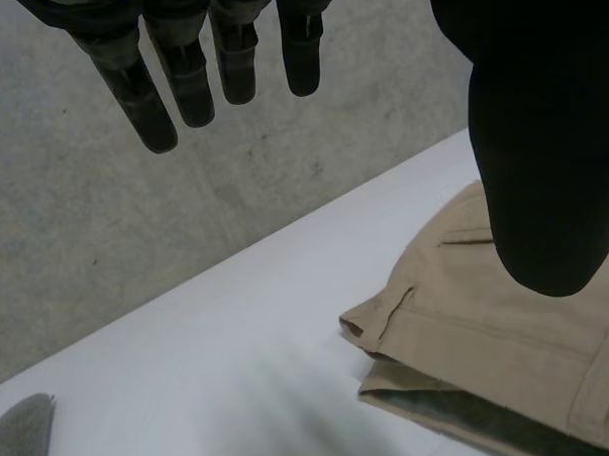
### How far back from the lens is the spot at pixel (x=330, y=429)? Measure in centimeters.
27cm

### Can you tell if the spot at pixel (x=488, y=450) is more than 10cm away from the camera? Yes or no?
yes

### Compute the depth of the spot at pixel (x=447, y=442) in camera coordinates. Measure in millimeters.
224mm

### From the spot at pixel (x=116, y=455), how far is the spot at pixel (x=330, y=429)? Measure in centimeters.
19cm

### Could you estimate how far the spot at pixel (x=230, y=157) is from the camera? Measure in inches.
28in

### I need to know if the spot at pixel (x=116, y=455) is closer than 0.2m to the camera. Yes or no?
no

